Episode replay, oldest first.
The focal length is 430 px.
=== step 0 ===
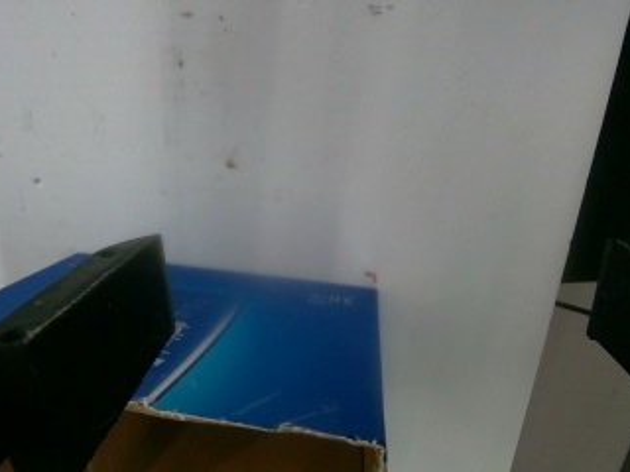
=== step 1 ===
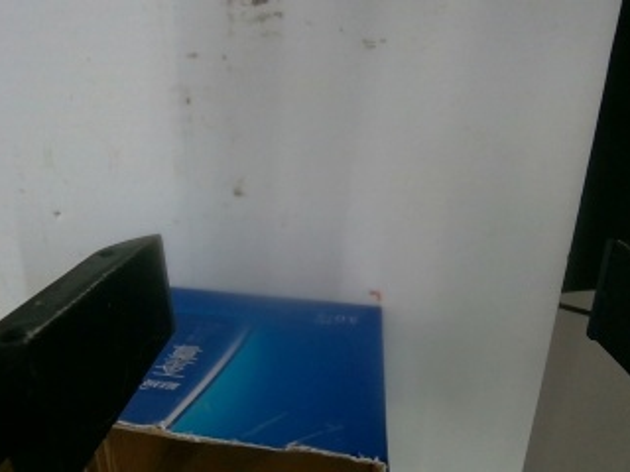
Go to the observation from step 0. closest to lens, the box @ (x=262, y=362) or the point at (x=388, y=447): The box @ (x=262, y=362).
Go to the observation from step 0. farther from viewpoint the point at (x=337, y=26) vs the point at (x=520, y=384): The point at (x=520, y=384).
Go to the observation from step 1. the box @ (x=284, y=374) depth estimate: 25.1cm.
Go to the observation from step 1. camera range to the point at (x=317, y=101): 30.7cm.
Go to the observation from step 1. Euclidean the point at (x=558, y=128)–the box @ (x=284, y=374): 24.9cm.
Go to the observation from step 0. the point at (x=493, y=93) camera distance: 28.2cm.
